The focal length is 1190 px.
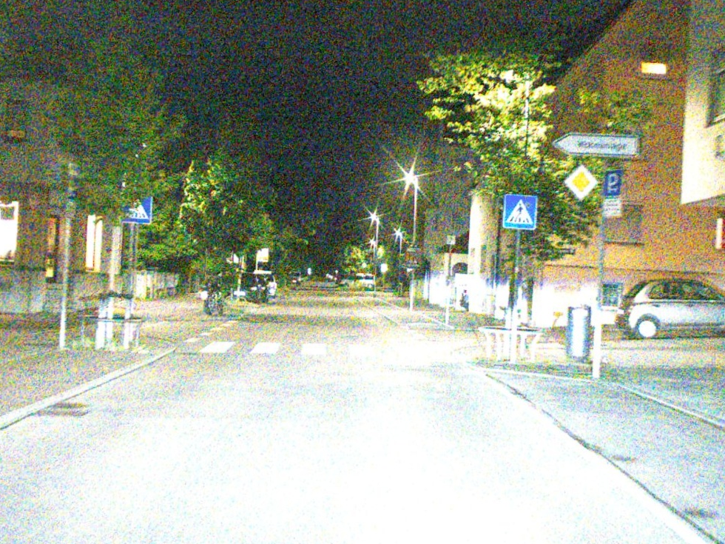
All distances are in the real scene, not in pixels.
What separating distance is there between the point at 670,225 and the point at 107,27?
22.1 meters

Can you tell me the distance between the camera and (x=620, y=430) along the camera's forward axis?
12473mm

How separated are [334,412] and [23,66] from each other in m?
28.0

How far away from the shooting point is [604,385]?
18.1m

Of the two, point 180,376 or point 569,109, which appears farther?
point 569,109

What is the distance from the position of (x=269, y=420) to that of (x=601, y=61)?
94.4ft

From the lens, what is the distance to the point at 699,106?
2332cm

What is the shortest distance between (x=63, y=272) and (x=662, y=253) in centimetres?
1970

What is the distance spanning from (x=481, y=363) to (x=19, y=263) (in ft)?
70.5

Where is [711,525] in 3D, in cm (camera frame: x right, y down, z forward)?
(225, 156, 759)

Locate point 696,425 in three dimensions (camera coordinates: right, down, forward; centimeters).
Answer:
(375, 164, 1321)

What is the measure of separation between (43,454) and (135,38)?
14.1 m

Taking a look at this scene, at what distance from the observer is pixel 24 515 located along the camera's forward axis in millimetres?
7701

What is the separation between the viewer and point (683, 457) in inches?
417

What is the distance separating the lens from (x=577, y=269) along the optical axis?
38.8 m

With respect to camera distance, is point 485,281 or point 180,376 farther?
point 485,281

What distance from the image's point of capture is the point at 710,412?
1416 cm

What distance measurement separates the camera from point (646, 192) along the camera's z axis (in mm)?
38894

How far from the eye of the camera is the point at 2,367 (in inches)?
694

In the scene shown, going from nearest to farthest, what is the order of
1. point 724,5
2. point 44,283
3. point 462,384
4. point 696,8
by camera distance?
point 462,384 → point 724,5 → point 696,8 → point 44,283

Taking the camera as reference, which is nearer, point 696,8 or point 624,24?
point 696,8

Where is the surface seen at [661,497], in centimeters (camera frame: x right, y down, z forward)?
(218, 156, 861)

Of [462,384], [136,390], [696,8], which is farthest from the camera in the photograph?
[696,8]
